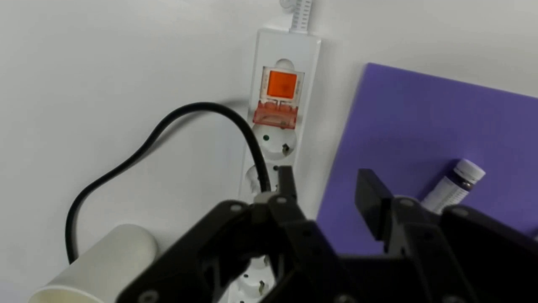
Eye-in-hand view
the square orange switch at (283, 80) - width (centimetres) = 2.1
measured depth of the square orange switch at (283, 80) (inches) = 9.5
